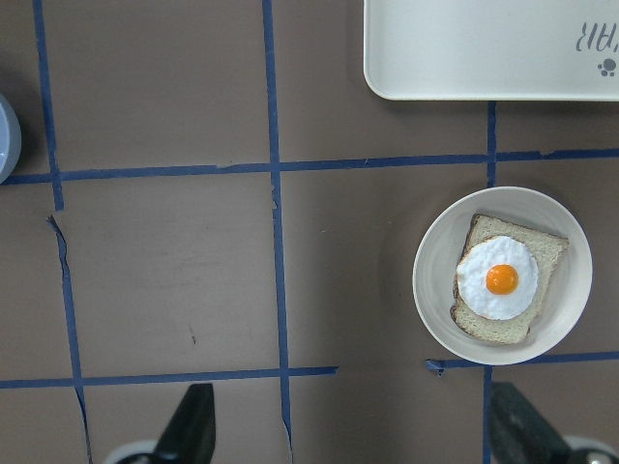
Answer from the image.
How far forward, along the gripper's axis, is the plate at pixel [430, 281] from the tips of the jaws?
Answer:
Estimated 34.5 cm.
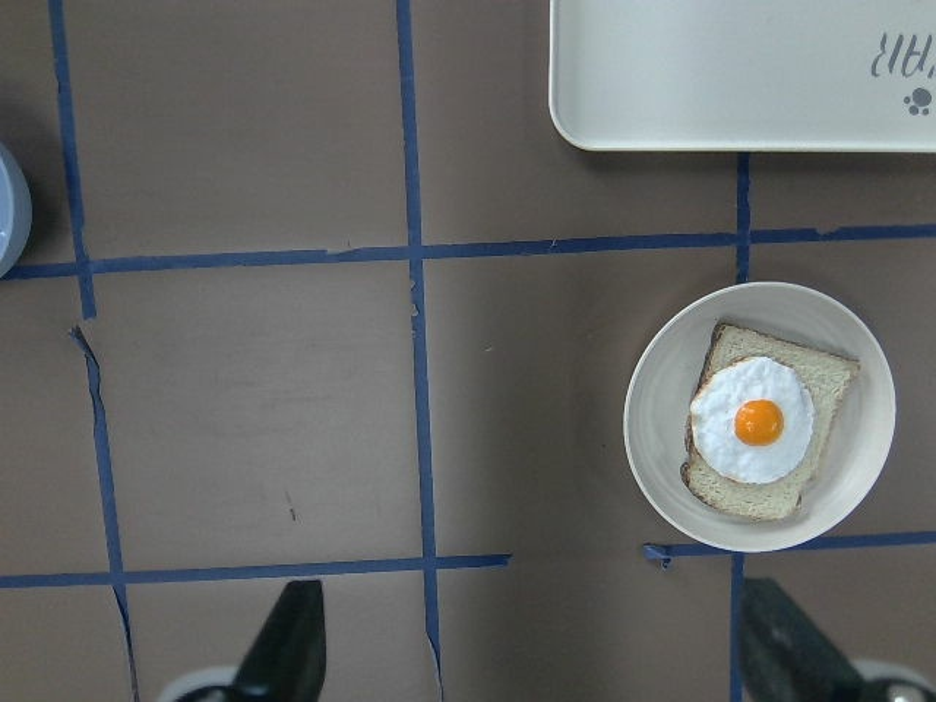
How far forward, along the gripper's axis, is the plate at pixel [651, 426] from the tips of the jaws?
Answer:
Estimated 34.5 cm.
